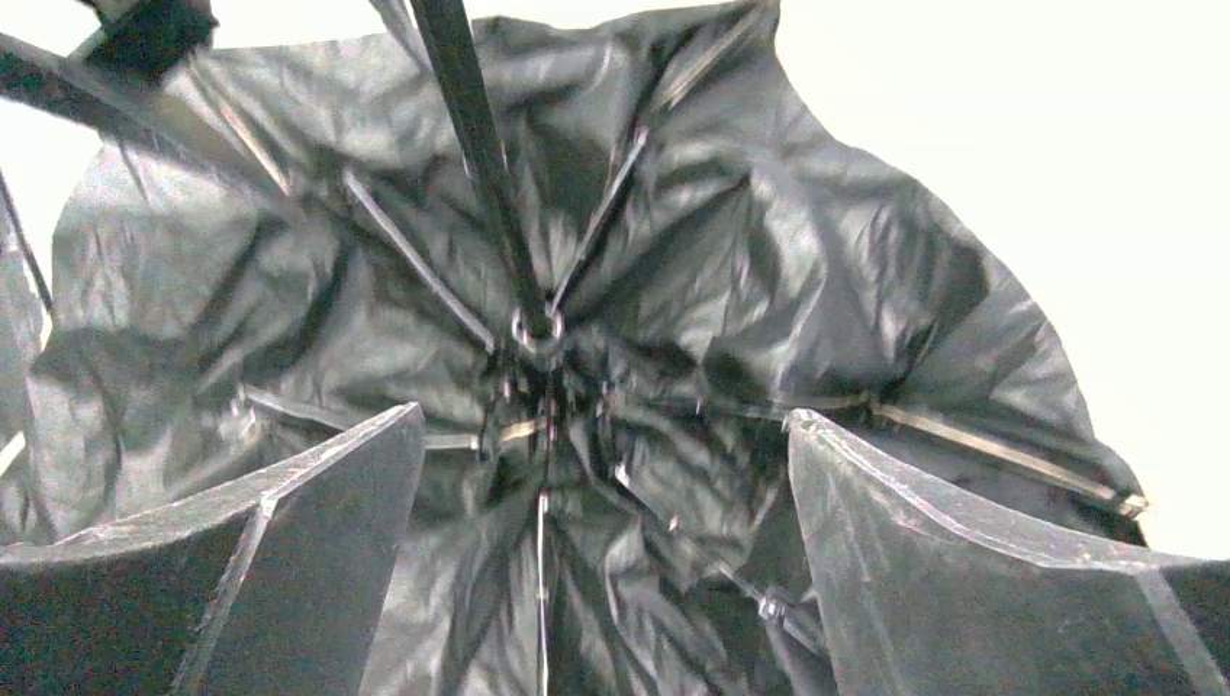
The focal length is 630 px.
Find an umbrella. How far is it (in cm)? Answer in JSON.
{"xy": [450, 231], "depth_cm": 42.6}
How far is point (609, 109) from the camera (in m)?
0.461
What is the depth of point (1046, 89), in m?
0.469
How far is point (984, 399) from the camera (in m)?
0.326
